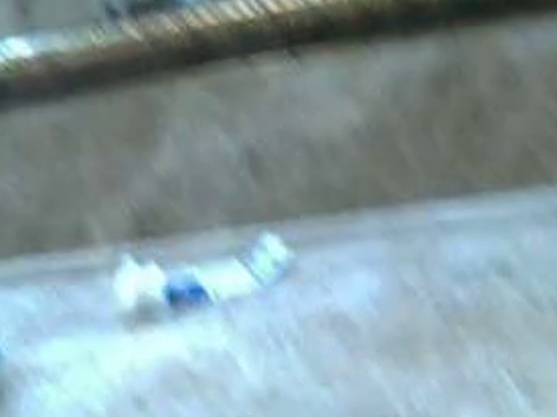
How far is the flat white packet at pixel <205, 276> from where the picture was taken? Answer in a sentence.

Seen from the camera, the flat white packet at pixel <205, 276> lies at a depth of 60.8 centimetres.

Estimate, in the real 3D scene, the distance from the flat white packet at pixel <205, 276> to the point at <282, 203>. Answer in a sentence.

The 3D distance between the flat white packet at pixel <205, 276> and the point at <282, 203> comes to 11.3 centimetres.

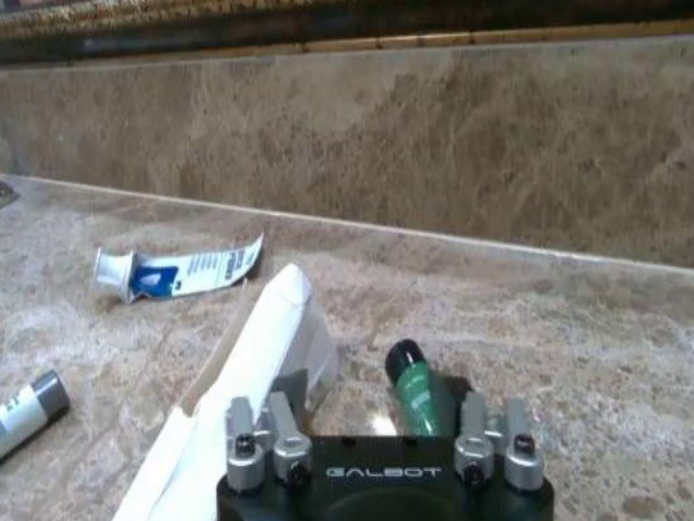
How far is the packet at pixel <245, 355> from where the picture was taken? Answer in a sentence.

Seen from the camera, the packet at pixel <245, 355> lies at a depth of 22.2 centimetres.

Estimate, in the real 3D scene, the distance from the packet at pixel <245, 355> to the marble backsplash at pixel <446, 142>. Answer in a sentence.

The 3D distance between the packet at pixel <245, 355> and the marble backsplash at pixel <446, 142> comes to 21.3 centimetres.

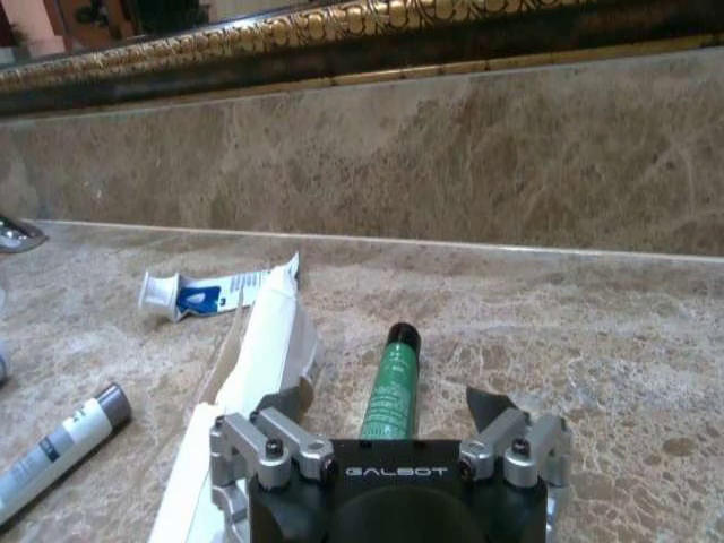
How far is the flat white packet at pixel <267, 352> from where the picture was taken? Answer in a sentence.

Seen from the camera, the flat white packet at pixel <267, 352> lies at a depth of 23.1 centimetres.

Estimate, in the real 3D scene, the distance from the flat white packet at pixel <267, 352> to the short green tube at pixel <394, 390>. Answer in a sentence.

The 3D distance between the flat white packet at pixel <267, 352> and the short green tube at pixel <394, 390> comes to 8.1 centimetres.

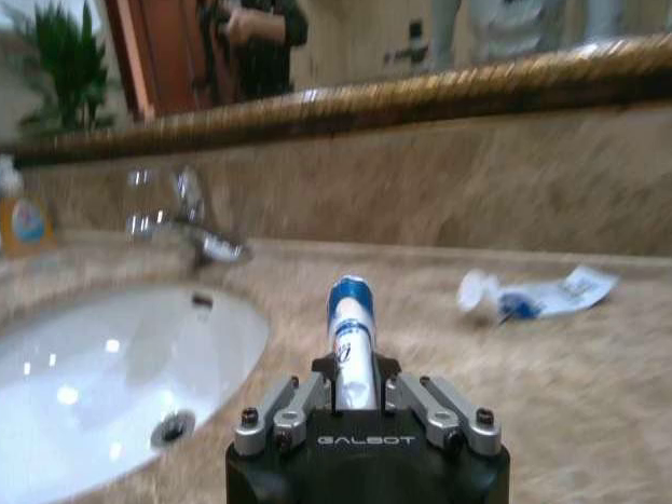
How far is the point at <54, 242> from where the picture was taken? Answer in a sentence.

Seen from the camera, the point at <54, 242> lies at a depth of 83.8 centimetres.

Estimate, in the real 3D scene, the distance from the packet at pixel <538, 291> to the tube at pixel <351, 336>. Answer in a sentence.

The 3D distance between the packet at pixel <538, 291> and the tube at pixel <351, 336> comes to 25.1 centimetres.

